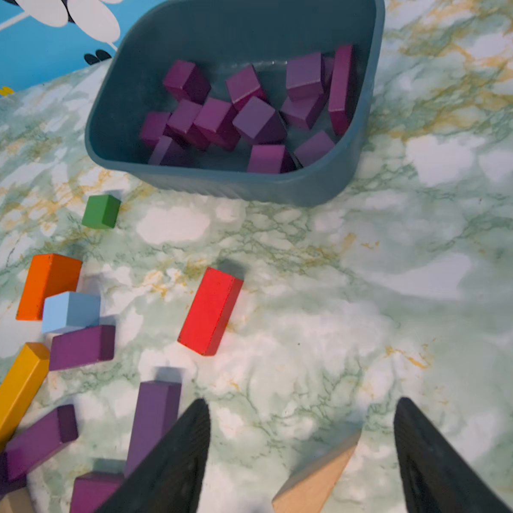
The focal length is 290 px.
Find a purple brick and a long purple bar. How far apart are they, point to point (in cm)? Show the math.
Purple brick: at (34, 446), depth ≈ 23.7 cm
Long purple bar: at (79, 348), depth ≈ 24.9 cm
Offset across the image ≈ 7.7 cm
Depth offset = 24.9 - 23.7 = 1.2 cm
Total distance = √(offset across the image² + depth offset²) = √(7.7² + 1.2²) = 7.8 cm
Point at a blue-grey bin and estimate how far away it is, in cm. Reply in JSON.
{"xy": [225, 34], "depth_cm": 27.4}
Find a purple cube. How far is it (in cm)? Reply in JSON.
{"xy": [185, 82], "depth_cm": 28.3}
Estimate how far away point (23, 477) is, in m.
0.244
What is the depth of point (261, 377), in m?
0.212
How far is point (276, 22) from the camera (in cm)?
25.0
